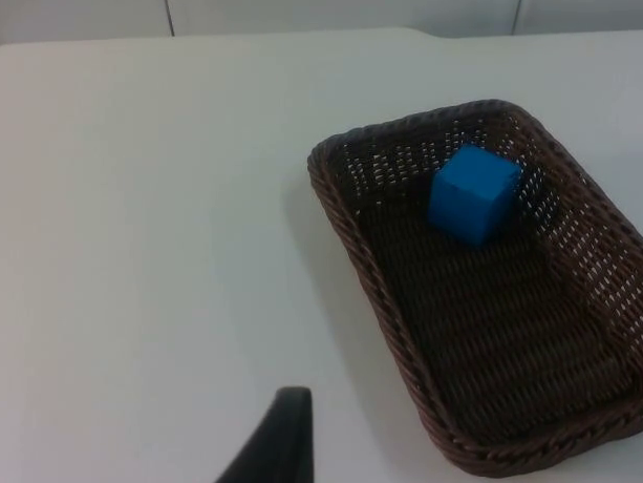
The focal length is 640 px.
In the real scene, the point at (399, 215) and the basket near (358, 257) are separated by 12 centimetres, point to point.
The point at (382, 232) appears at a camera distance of 53 centimetres.
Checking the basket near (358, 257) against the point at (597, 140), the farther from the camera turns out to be the point at (597, 140).
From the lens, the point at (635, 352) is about 44 centimetres away.
